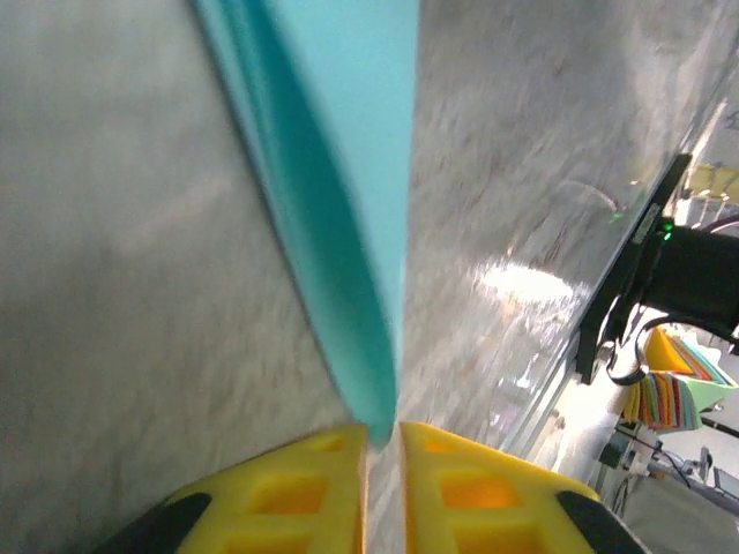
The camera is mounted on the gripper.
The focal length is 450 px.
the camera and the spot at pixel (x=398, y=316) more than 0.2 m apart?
no

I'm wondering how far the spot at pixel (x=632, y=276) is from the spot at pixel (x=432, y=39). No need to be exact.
about 0.27 m

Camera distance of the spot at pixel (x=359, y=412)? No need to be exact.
about 0.09 m

